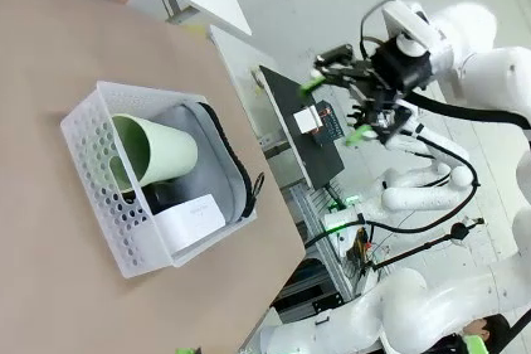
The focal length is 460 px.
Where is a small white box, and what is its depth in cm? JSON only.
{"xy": [188, 222], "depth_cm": 51.3}
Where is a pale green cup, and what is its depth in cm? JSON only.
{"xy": [162, 153], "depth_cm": 51.4}
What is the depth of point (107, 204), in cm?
46.4
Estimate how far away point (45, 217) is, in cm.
40.1
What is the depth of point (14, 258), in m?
0.35
